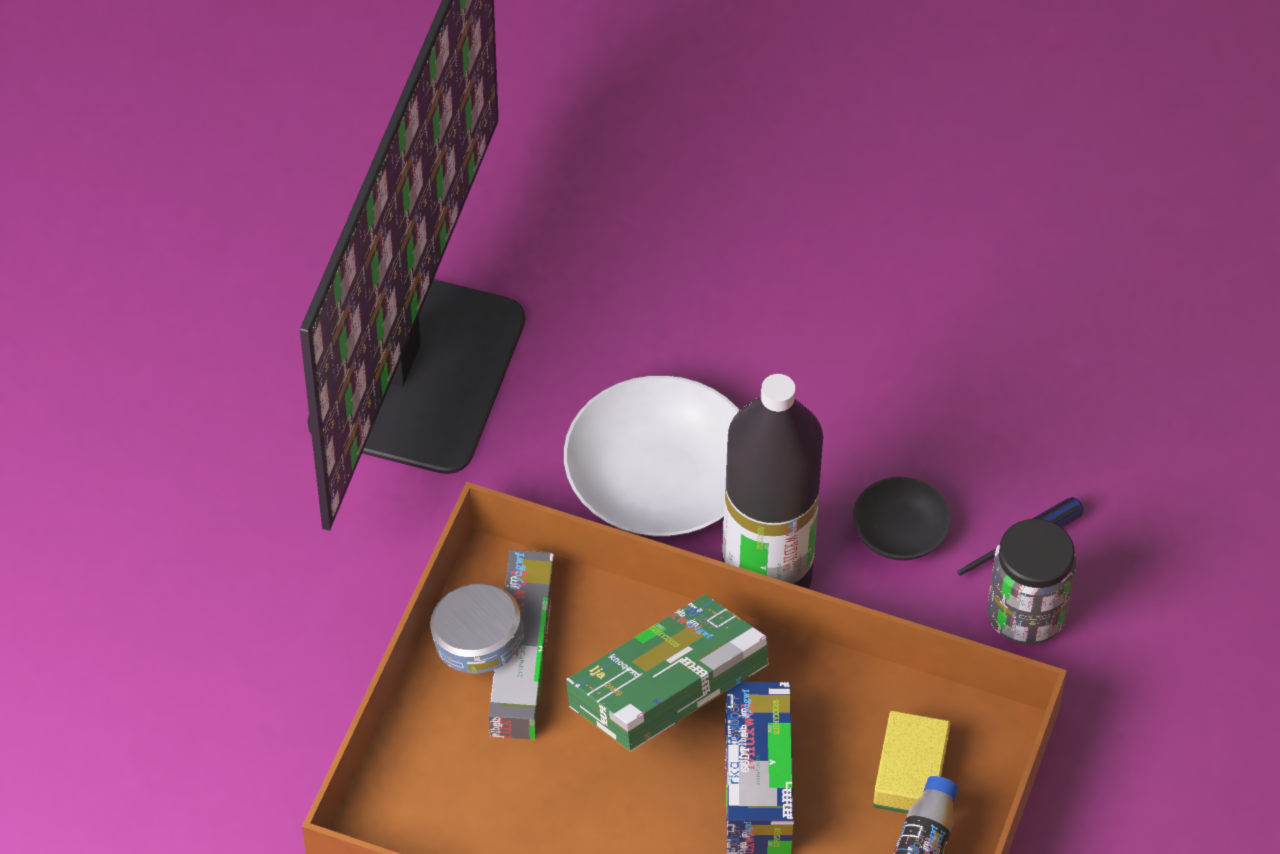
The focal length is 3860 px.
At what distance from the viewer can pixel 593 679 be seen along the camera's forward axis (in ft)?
11.637

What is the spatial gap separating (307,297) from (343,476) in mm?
332

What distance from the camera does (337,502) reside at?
3646 mm

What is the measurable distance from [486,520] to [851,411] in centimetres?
38.9

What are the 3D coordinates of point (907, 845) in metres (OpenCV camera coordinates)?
(0.242, 0.379, 3.498)

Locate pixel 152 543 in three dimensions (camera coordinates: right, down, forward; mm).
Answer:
(-473, 113, 3749)

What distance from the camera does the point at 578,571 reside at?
3.730m

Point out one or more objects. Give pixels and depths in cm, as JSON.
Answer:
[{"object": "bowl", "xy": [901, 518], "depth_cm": 376.6}, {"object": "box", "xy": [759, 768], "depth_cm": 353.1}]

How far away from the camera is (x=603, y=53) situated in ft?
13.462

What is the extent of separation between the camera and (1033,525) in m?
3.630

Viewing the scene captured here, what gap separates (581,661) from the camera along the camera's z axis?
12.051 feet

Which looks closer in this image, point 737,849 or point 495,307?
point 737,849

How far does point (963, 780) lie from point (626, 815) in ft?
1.038

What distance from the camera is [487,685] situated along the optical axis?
143.99 inches

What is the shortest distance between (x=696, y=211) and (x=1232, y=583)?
26.93 inches

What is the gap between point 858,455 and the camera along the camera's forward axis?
3.813 metres

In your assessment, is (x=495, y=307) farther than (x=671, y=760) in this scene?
Yes
